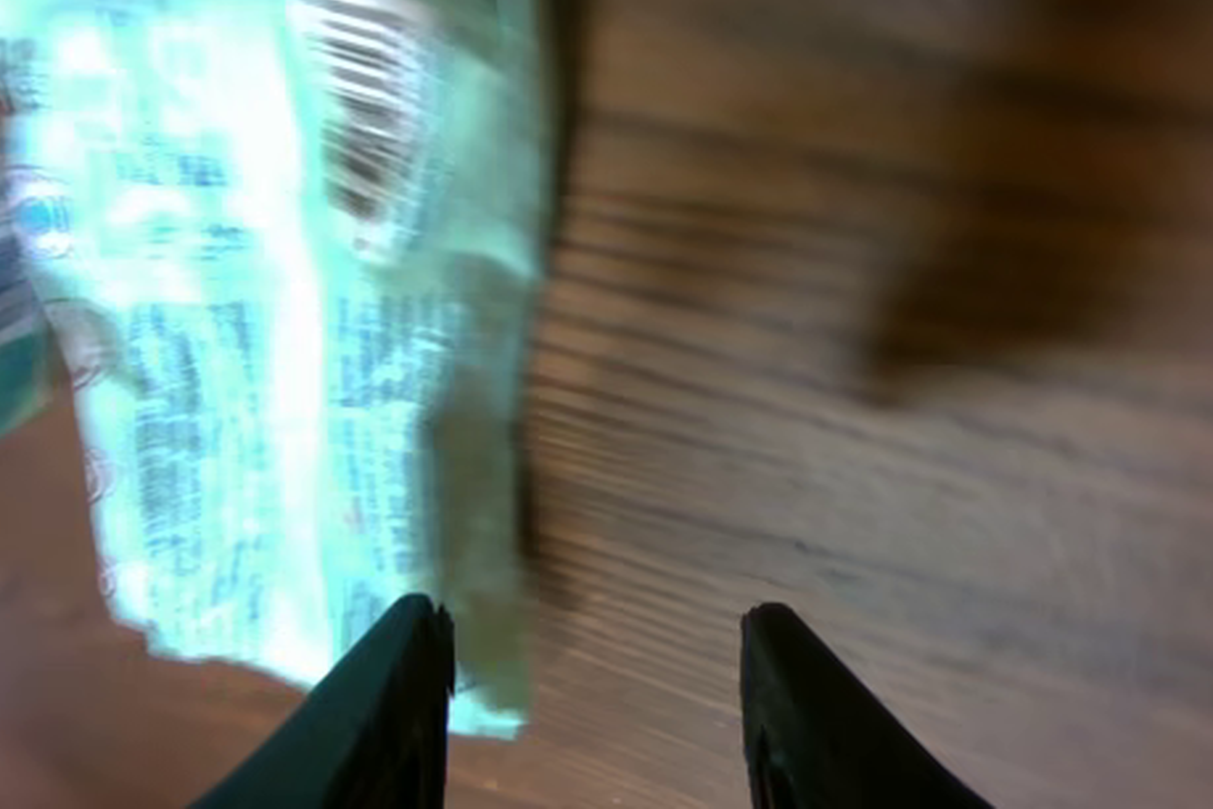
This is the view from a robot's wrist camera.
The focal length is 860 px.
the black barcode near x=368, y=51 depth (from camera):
8.8 centimetres
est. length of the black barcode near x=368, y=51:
2.2 centimetres
